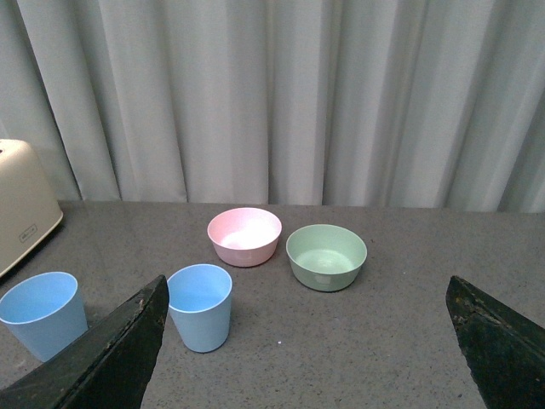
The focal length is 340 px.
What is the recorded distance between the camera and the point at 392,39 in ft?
1.805

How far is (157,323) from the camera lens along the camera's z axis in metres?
0.091

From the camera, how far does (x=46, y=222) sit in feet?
1.915

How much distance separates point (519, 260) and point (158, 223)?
630 millimetres

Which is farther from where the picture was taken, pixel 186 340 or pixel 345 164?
pixel 345 164

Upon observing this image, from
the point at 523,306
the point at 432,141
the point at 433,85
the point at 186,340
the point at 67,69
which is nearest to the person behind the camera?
the point at 186,340

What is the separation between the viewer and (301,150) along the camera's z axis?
0.654 meters

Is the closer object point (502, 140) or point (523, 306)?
point (523, 306)

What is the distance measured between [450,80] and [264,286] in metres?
0.476

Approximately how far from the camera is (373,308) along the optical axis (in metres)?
0.461

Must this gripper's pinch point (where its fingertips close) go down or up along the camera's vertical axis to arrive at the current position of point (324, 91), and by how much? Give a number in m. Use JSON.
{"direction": "up", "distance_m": 0.227}

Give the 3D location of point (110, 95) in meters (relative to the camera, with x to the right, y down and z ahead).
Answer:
(-0.295, -0.204, 0.610)

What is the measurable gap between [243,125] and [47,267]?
0.401 metres

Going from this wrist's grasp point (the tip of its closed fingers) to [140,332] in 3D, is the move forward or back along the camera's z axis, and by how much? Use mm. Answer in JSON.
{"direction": "back", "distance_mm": 20}

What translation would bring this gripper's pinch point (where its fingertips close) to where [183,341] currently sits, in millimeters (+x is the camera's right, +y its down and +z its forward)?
(-113, 134, 297)

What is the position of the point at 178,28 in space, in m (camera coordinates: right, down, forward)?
(-0.156, -0.296, 0.553)

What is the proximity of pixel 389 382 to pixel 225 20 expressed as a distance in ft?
1.795

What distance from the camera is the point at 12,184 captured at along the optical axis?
1.680ft

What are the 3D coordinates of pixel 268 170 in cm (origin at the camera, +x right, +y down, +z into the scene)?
(-0.9, -7.8, 70.5)

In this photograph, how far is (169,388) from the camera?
0.363 meters

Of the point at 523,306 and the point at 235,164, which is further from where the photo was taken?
the point at 235,164

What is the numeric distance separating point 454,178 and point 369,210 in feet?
0.664

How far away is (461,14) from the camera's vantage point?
53.6 centimetres

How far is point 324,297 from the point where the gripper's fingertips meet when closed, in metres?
0.397

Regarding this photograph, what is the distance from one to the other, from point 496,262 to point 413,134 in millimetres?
278

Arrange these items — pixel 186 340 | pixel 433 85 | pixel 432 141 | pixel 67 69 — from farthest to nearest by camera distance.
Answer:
pixel 432 141, pixel 433 85, pixel 67 69, pixel 186 340

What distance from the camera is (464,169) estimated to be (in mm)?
701
